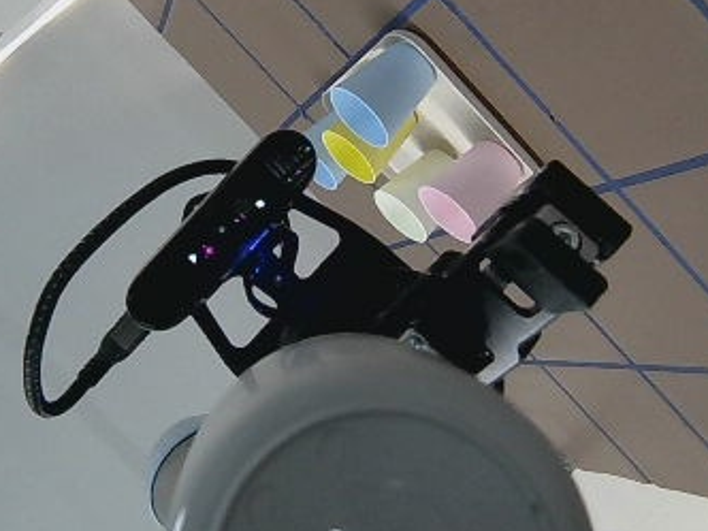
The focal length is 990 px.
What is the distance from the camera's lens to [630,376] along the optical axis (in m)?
1.170

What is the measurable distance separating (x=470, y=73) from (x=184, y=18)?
1.944 ft

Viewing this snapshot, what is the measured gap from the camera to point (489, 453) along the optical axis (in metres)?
0.141

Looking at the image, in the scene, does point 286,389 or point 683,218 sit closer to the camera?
point 286,389

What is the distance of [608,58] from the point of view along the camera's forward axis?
75.6cm

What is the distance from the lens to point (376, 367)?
146 mm

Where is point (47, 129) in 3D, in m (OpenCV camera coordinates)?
(-0.806, -0.360, 2.561)

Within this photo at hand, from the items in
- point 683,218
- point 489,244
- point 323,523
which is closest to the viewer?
point 323,523

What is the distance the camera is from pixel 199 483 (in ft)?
0.462

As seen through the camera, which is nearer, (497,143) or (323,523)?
(323,523)

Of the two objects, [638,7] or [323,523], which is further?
[638,7]

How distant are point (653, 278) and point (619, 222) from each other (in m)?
0.647

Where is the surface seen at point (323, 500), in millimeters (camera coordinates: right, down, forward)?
(-4, 33, 140)

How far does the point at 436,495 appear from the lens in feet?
0.461

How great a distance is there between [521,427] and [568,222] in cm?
20.2

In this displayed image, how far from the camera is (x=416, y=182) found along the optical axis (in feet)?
3.487

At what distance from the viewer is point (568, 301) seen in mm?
317

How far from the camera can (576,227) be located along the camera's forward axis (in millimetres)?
338

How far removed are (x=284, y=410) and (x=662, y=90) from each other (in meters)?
0.659

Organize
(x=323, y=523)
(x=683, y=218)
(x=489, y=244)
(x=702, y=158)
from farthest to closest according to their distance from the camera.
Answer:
(x=683, y=218) → (x=702, y=158) → (x=489, y=244) → (x=323, y=523)

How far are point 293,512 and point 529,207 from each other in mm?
216

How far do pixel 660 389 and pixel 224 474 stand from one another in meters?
1.066

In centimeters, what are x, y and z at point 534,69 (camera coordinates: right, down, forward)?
(15.1, -16.6, 84.0)
